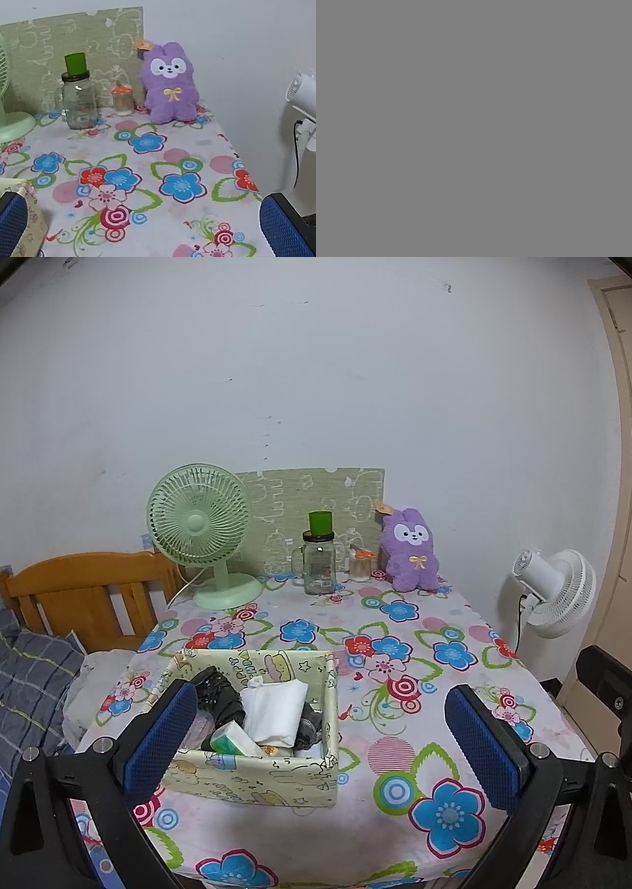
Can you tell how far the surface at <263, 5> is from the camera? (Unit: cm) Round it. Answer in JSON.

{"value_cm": 75}

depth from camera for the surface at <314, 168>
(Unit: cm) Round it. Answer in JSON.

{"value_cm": 104}

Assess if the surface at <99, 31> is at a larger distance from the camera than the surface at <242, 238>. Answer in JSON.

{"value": true}

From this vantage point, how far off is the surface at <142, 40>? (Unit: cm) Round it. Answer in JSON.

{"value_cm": 77}

